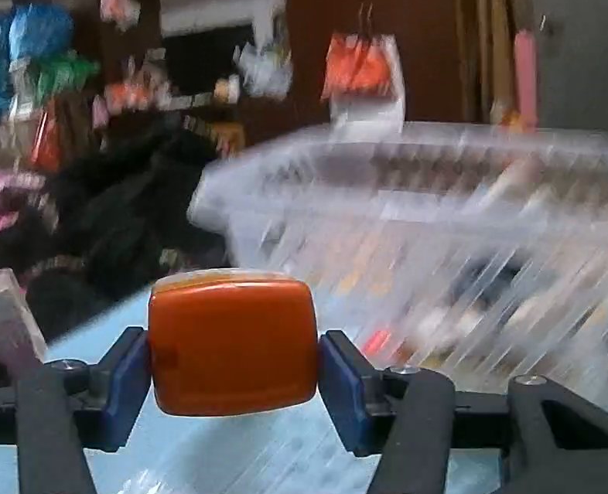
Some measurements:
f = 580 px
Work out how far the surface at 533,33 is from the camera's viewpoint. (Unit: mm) Approximately 2364 mm.
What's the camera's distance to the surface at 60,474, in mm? Maybe 64 mm.
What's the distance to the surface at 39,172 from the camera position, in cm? About 280.2 cm from the camera.
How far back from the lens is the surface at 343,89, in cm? 243.3 cm or so.
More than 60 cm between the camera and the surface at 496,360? no
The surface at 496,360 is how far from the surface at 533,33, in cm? roughly 253.2 cm
